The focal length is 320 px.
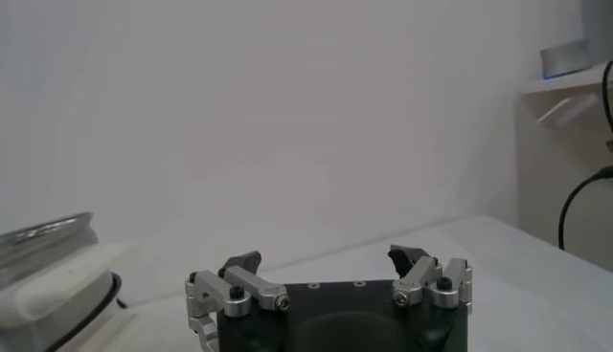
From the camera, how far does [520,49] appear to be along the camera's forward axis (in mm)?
549

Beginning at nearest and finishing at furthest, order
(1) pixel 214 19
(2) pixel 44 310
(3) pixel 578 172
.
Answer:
(2) pixel 44 310 < (1) pixel 214 19 < (3) pixel 578 172

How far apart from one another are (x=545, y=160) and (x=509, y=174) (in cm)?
7.1

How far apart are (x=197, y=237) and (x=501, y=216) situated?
1.946 feet

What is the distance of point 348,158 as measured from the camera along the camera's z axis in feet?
1.907

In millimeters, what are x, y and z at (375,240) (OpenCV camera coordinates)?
(130, 114, 616)

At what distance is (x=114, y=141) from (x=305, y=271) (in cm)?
41.9

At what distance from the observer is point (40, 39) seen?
1.769 feet

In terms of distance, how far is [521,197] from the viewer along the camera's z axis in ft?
1.999

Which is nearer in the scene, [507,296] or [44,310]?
[44,310]

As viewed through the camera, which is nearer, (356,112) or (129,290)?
(356,112)

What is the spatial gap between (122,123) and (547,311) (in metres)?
0.665

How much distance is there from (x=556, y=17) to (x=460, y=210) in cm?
37.3

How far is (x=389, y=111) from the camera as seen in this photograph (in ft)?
1.856

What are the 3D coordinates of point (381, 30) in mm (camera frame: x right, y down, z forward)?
(124, -260, 536)

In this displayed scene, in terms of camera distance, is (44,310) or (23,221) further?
(23,221)

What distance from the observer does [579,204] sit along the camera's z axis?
0.580 metres

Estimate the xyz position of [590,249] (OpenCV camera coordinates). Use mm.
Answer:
(532, 127, 590)

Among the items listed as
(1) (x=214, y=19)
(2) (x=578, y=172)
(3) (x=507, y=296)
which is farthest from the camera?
(2) (x=578, y=172)

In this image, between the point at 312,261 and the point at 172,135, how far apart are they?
1.140 feet

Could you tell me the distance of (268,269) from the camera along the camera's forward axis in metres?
0.620

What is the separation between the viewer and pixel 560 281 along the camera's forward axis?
0.355 meters

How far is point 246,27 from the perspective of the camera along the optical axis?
20.95 inches
